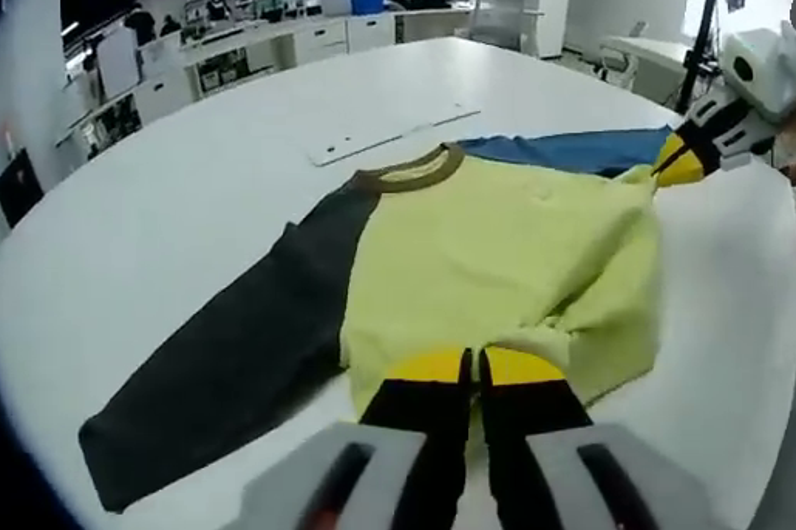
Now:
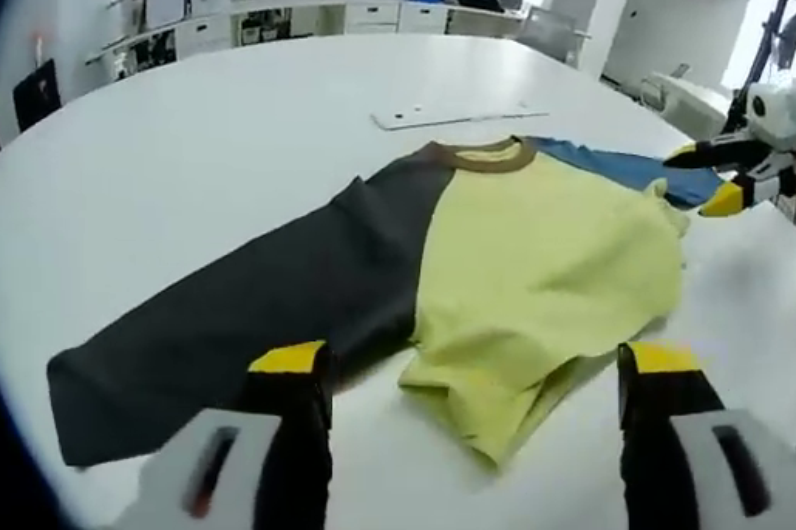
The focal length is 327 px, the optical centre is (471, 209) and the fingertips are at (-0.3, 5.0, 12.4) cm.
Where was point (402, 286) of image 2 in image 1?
[331, 318]
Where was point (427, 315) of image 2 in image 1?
[351, 342]
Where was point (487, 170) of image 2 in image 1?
[412, 188]
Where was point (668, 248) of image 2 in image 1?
[617, 228]
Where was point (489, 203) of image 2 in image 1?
[415, 219]
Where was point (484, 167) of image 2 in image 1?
[409, 186]
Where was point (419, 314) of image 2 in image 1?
[345, 342]
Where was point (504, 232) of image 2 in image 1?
[427, 249]
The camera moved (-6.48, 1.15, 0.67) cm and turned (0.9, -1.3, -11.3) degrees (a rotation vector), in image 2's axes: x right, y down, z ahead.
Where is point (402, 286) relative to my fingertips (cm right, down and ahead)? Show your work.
In image 1: (331, 318)
Lens distortion: too large to triangulate
Depth ~ 20.2 cm
Right of the camera ~ -4.4 cm
Down from the camera ~ 4.9 cm
Offset = (right, down, depth) - fingertips = (-4.4, 4.9, 20.2) - (-0.3, 5.0, 12.4) = (-4.1, -0.1, 7.8) cm
Between the fingers? no
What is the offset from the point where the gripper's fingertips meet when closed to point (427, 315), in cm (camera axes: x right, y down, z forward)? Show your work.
In image 1: (351, 342)
Lens distortion: too large to triangulate
Depth ~ 18.4 cm
Right of the camera ~ -2.6 cm
Down from the camera ~ 6.2 cm
Offset = (right, down, depth) - fingertips = (-2.6, 6.2, 18.4) - (-0.3, 5.0, 12.4) = (-2.3, 1.2, 6.0) cm
Between the fingers? no
